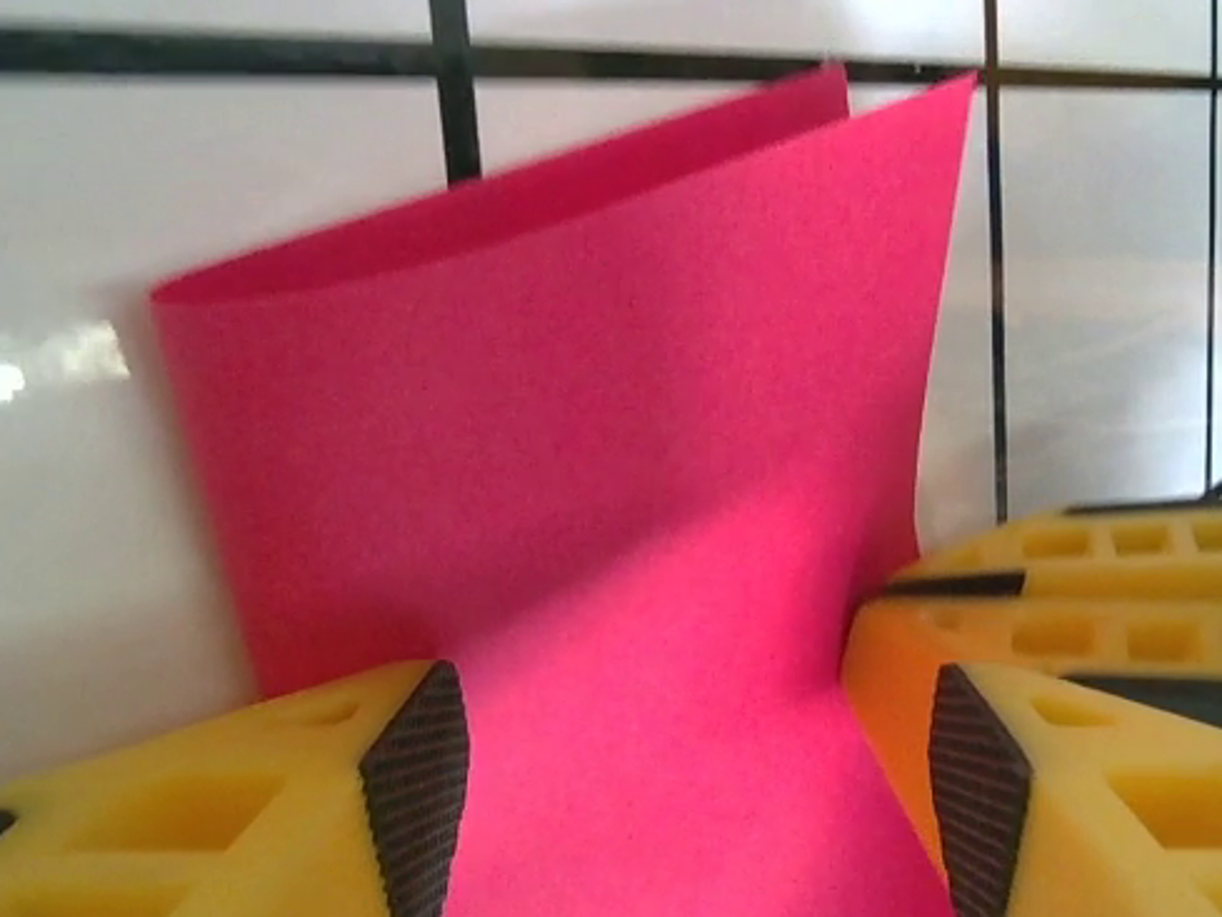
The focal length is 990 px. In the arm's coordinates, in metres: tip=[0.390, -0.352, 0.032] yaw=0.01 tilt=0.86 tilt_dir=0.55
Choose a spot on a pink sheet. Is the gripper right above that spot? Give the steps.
Pink sheet: pixel (563, 426)
Spot straight below the gripper: (581, 656)
Offset right in the picture ≈ -0.005 m
Offset up in the picture ≈ 0.026 m
Picture right, in the arm's axes = (cos(yaw), sin(yaw)) = (cos(0.01), sin(0.01)) = (1.000, 0.010)
Picture up, in the arm's axes = (-sin(yaw), cos(yaw)) = (-0.010, 1.000)
Move = offset right * picture right + offset up * picture up = -0.005 * (1.000, 0.010) + 0.026 * (-0.010, 1.000) = (-0.005, 0.026) m
Goal = tip + move = (0.390, -0.352) + (-0.005, 0.026) = (0.385, -0.326) m
Distance to move = sqrt((-0.005)^2 + 0.026^2) = 0.026 m
Lined up (within 0.02 m)? 0.026 >= 0.02, so no
